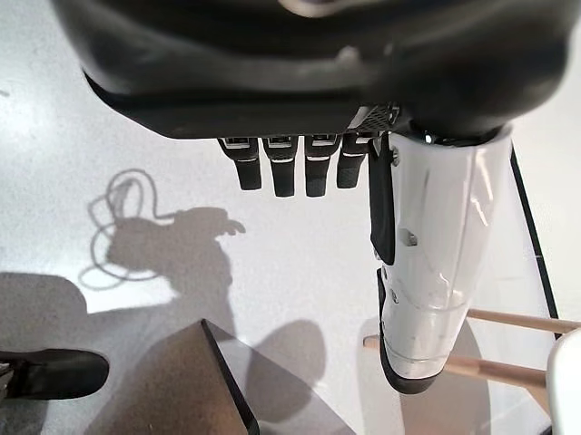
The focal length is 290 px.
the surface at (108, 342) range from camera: 46 cm
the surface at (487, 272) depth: 108 cm
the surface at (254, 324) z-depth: 58 cm
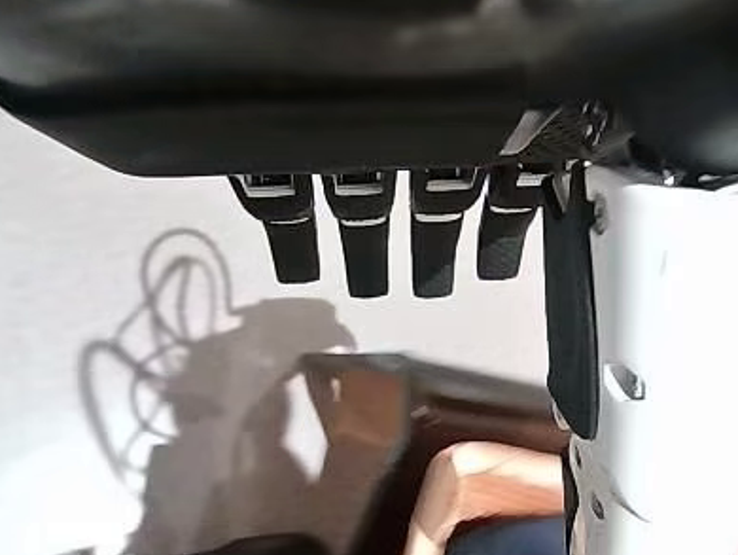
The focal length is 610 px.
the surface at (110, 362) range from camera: 56 cm
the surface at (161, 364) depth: 57 cm
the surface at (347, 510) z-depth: 57 cm
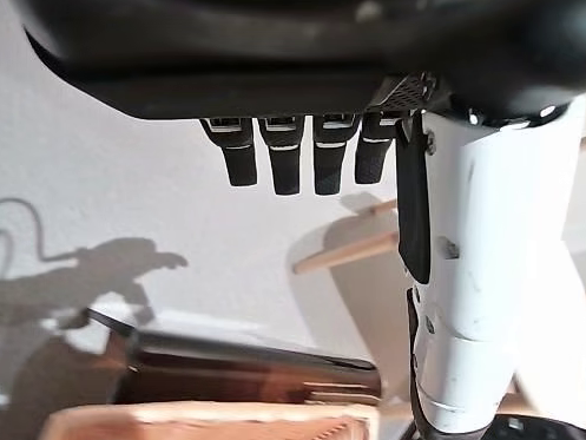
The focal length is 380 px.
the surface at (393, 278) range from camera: 100 cm
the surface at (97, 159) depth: 65 cm
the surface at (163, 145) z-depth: 73 cm
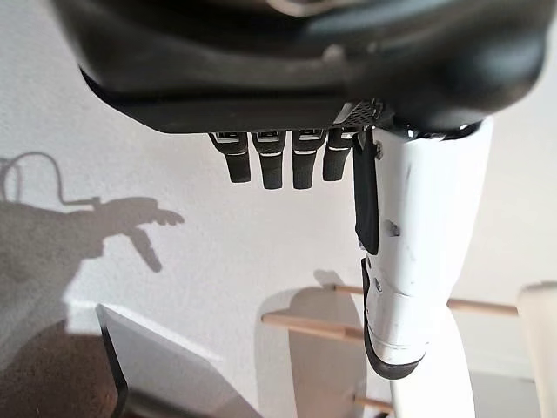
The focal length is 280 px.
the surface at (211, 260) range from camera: 70 cm
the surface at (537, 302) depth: 48 cm
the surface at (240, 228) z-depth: 78 cm
